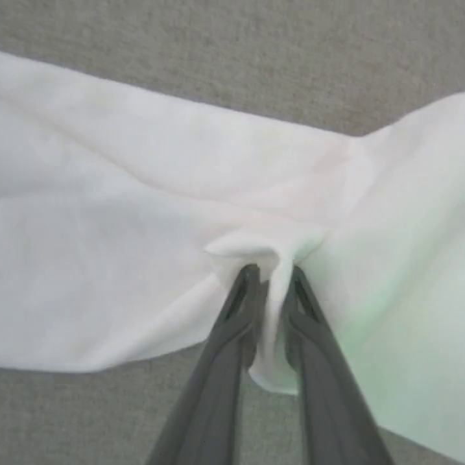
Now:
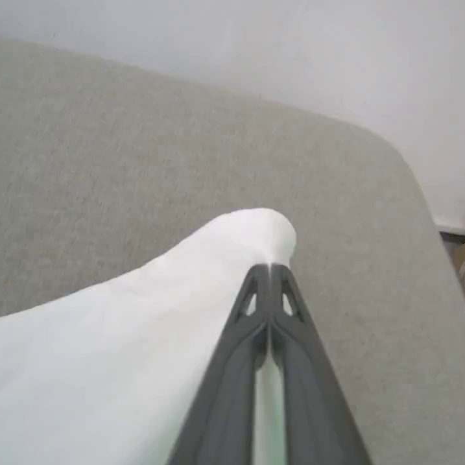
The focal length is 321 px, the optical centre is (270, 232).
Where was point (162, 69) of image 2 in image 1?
out of view
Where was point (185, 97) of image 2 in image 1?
out of view
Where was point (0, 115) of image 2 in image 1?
out of view
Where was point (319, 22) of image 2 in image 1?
out of view
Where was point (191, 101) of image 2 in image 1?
out of view
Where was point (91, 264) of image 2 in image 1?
out of view
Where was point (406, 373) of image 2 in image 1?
out of view
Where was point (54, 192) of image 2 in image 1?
out of view
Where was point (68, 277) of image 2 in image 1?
out of view
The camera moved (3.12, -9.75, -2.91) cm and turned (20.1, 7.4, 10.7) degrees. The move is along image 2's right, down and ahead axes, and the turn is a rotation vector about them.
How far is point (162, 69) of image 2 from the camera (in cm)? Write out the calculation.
In image 1: out of view, so can't triangulate
Estimated depth ≈ 44.6 cm
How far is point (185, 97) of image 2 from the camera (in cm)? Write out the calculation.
In image 1: out of view, so can't triangulate
Estimated depth ≈ 30.8 cm
